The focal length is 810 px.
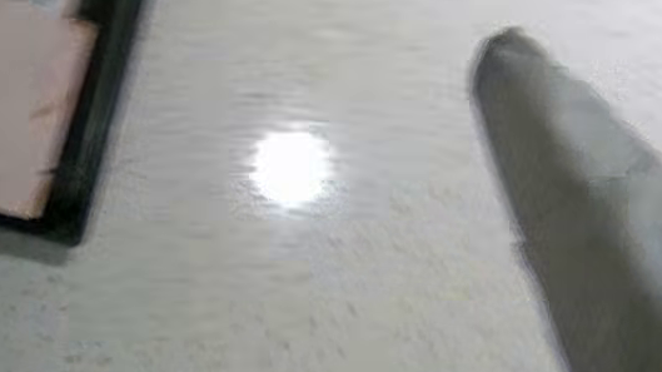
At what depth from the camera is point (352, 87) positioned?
0.370 metres

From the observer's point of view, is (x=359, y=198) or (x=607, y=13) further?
(x=607, y=13)

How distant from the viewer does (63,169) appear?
263 millimetres

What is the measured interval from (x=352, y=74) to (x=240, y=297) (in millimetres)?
112

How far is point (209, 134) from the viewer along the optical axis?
345mm

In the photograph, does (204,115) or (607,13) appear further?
(607,13)

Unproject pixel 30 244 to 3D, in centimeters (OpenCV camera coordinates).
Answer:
(-12.0, 2.5, 31.3)

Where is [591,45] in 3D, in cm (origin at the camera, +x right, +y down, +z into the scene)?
(11.9, -6.7, 40.9)

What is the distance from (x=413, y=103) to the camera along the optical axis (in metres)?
0.376

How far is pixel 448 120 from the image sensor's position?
378mm

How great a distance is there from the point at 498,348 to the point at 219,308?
116 mm

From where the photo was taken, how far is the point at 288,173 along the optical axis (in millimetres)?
352

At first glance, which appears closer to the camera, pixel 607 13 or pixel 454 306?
pixel 454 306

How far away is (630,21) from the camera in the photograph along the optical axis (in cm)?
41.8

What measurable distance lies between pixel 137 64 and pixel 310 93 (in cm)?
7.8

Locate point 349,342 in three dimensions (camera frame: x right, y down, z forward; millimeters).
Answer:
(6, 63, 342)

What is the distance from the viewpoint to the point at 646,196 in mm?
98

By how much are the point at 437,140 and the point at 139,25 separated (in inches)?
5.54

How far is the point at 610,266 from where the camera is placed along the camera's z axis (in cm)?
9.5

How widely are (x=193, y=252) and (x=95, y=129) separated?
0.243 ft

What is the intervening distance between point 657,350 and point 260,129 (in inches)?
10.85
